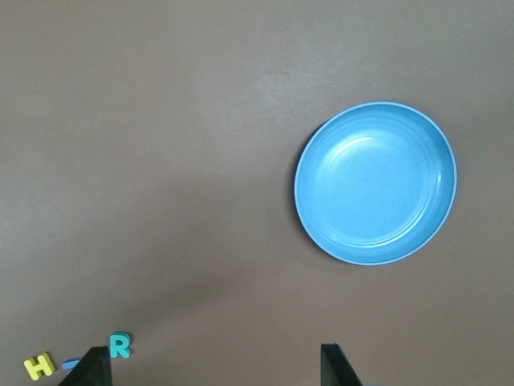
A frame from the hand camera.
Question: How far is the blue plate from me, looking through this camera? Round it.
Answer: Roughly 45 cm from the viewpoint.

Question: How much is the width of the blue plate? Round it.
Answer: Just about 20 cm.

